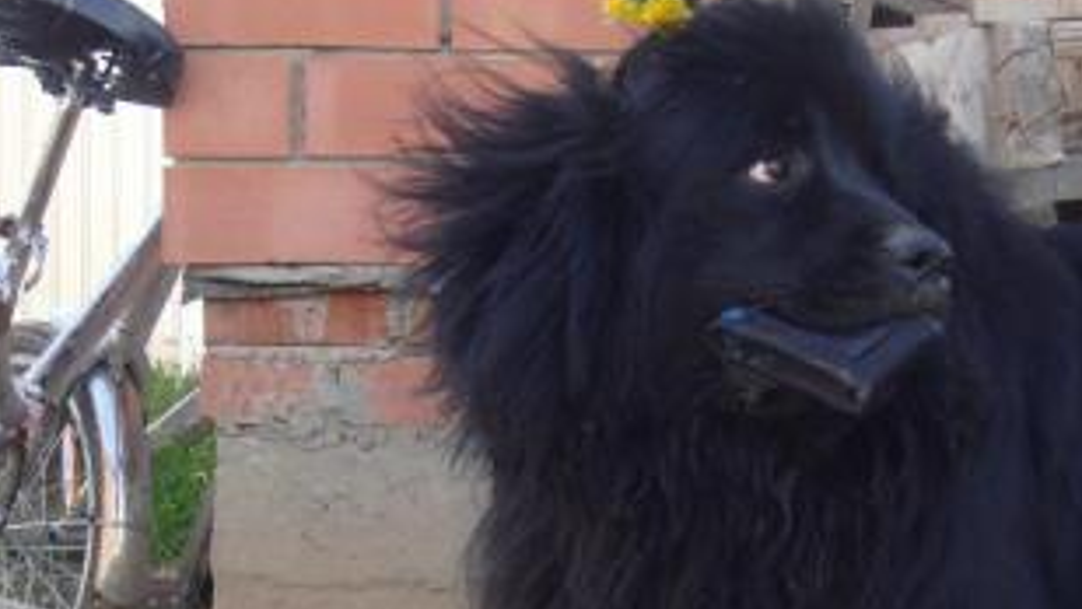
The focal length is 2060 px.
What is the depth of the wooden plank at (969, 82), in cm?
340.4
